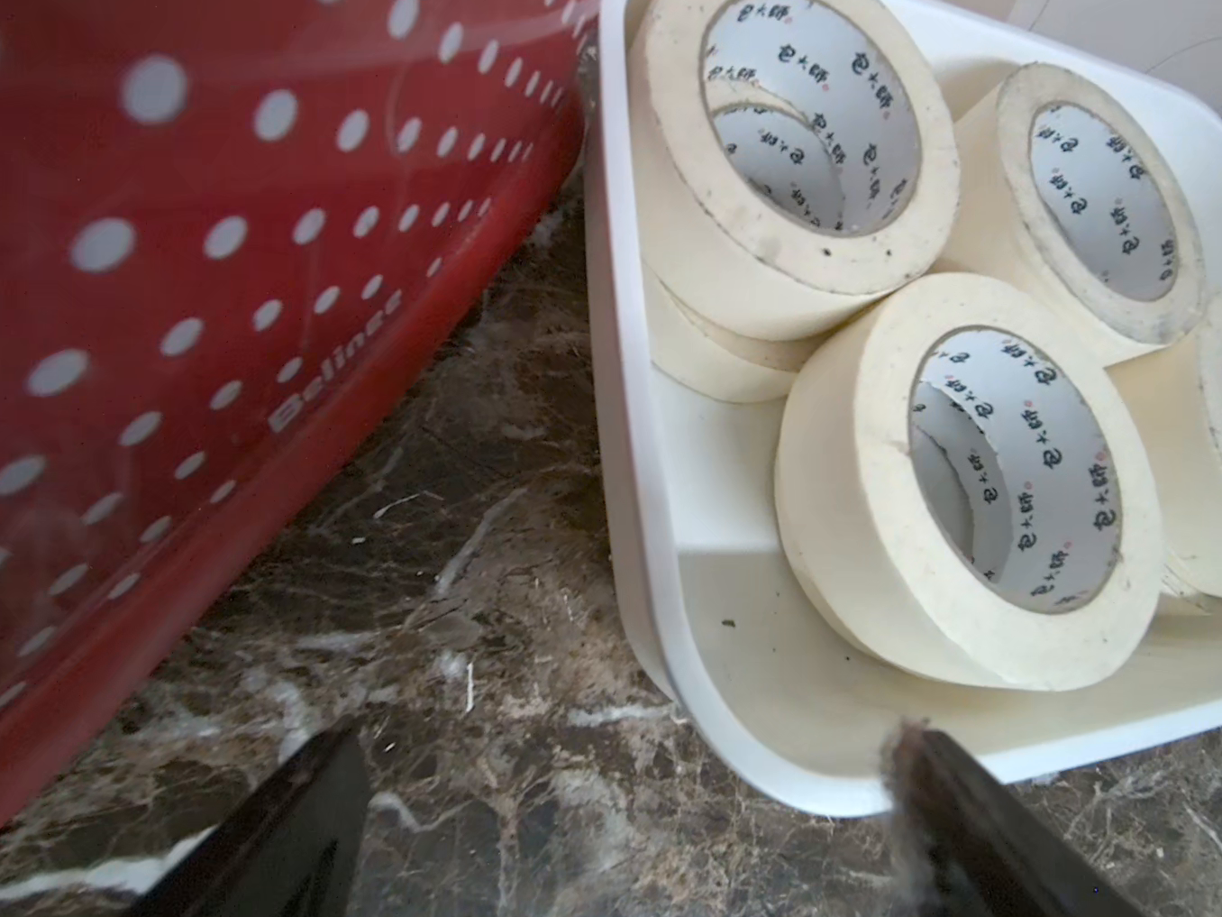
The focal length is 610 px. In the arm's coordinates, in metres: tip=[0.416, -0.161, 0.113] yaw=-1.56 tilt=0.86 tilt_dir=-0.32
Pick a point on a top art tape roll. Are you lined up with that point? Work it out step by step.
Top art tape roll: at (806, 197)
Going straight down, the gripper lands at: (512, 700)
Error right in the image ≈ 0.089 m
Error up in the image ≈ 0.159 m
Image right, in the arm's axes = (cos(yaw), sin(yaw)) = (cos(-1.56), sin(-1.56)) = (0.011, -1.000)
Image up, in the arm's axes = (-sin(yaw), cos(yaw)) = (1.000, 0.011)
Move = error right · image right + error up · image up = 0.089 · (0.011, -1.000) + 0.159 · (1.000, 0.011) = (0.160, -0.087) m
Target = tip + move = (0.416, -0.161) + (0.160, -0.087) = (0.576, -0.248) m
Distance to move = √(0.160² + (-0.087)²) = 0.182 m
Lined up (within 0.02 m)? 0.182 ≥ 0.02, so no
